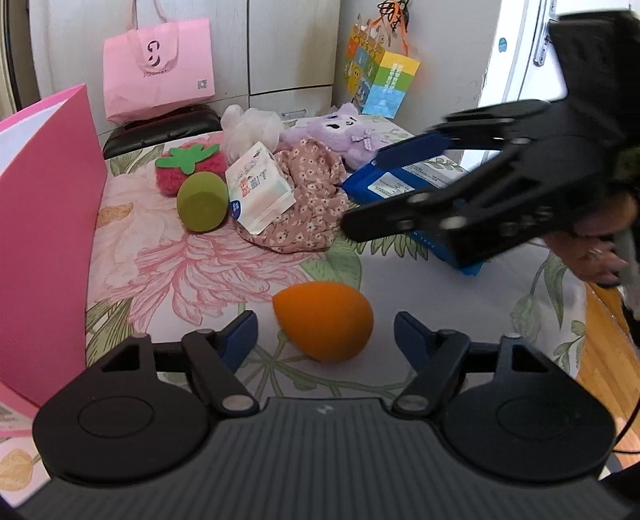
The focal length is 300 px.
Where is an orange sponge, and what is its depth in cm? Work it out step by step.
Location: (324, 320)
Opposite edges: (281, 330), (373, 313)
Size in pixels = sqrt((373 - 281)^2 + (330 - 313)^2) = 94 px
Physical size: about 4.7 cm
Depth = focal length * physical size / size in pixels = 300 * 4.7 / 94 = 15.0 cm
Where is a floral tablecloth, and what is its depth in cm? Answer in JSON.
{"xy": [460, 304], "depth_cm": 18.4}
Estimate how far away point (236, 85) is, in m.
0.869
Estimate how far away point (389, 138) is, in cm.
36.5
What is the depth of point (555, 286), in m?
0.201
